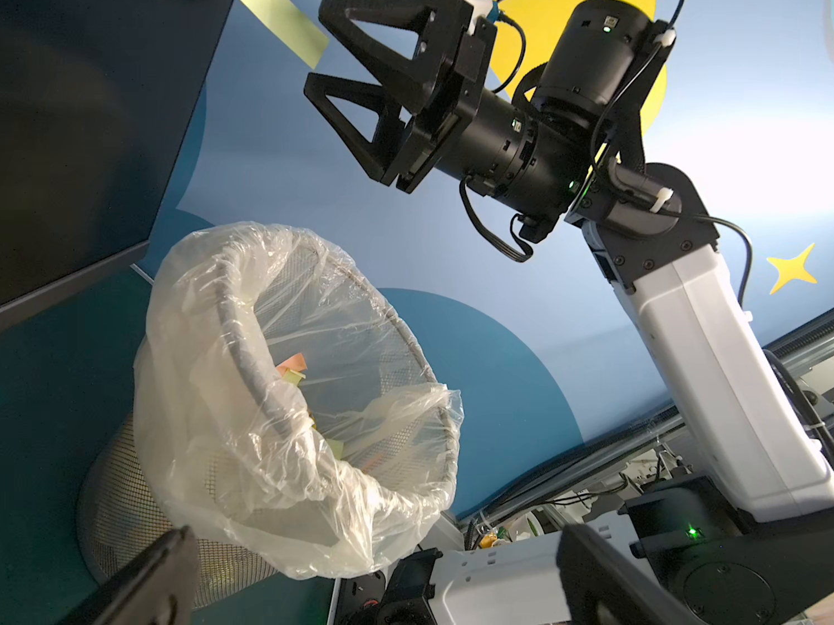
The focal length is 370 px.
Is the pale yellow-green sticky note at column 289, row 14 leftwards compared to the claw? yep
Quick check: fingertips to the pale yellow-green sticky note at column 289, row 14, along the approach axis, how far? 21.1cm from the fingertips.
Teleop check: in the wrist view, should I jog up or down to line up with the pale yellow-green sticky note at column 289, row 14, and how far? Shift 13.5cm up to line up.
